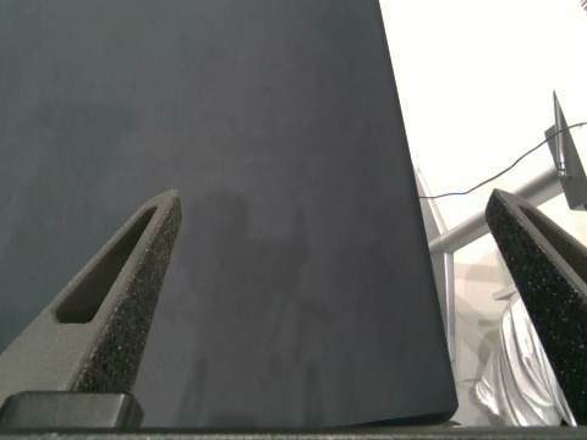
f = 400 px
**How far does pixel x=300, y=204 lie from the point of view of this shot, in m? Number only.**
0.453

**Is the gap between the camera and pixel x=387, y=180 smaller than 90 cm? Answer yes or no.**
yes

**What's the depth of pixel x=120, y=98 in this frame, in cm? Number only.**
45.7

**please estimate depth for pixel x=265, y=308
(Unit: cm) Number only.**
40.1

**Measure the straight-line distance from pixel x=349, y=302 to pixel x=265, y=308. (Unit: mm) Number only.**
89

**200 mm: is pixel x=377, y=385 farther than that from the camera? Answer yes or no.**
yes

